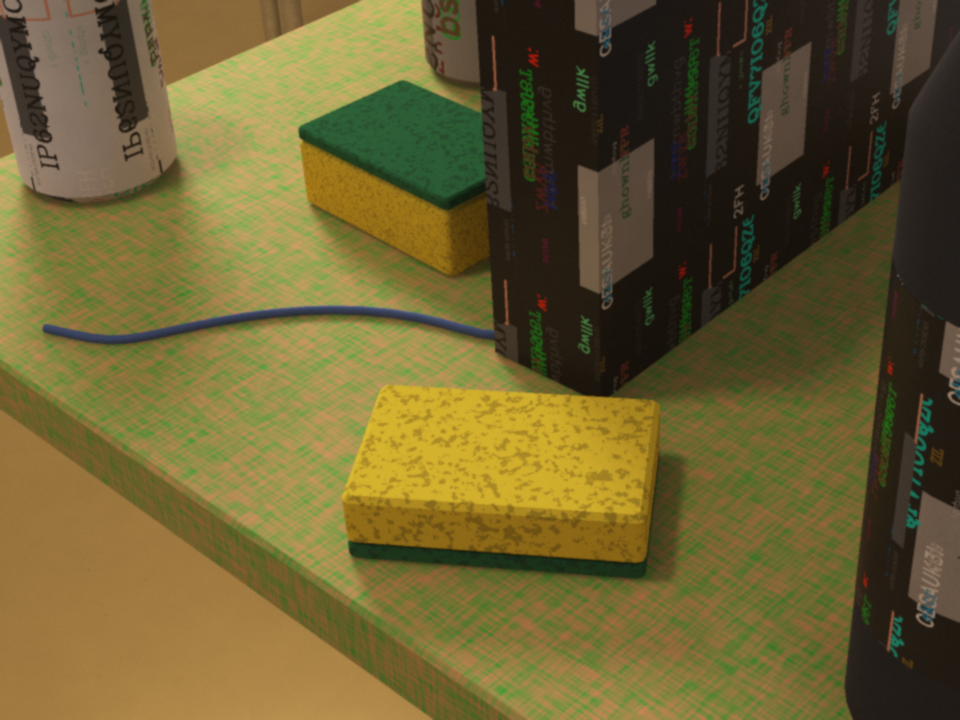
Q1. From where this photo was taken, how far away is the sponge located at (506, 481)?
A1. about 52.7 centimeters

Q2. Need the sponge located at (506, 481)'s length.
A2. about 9.9 centimeters

